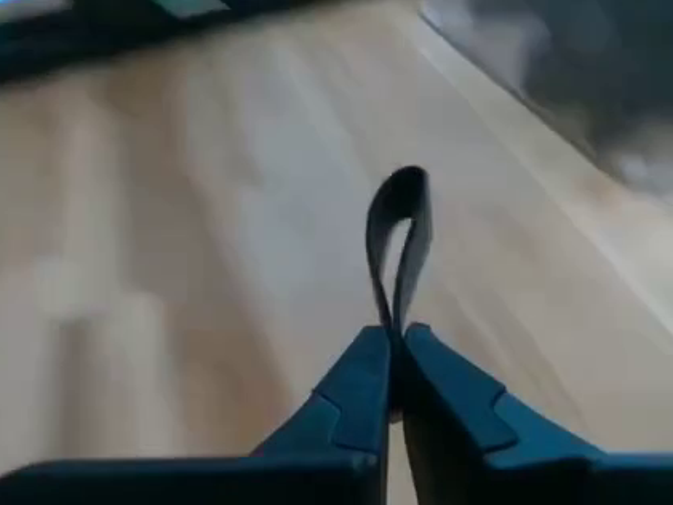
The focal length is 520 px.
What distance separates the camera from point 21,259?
0.25 meters

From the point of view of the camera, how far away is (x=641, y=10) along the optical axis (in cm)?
20.4

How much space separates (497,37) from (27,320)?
0.28 m

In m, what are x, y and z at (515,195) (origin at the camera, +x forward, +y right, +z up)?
(0.234, 0.082, 0.026)

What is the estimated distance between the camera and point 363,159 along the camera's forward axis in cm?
26.4

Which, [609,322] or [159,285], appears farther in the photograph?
[159,285]

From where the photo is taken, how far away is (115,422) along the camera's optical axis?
0.18m

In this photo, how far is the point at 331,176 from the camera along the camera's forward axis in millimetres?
258

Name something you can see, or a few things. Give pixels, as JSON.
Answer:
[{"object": "black rubber band", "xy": [400, 243]}]

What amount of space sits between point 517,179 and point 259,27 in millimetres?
230

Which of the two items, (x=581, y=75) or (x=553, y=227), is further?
(x=581, y=75)

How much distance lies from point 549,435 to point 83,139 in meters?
0.31

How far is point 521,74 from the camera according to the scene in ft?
0.93

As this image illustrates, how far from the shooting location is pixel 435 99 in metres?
0.29

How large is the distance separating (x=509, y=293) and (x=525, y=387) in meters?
0.04

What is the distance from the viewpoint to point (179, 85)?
333 millimetres

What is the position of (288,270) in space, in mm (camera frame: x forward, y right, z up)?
(222, -20, -8)

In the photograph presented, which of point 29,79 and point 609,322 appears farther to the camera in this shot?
point 29,79
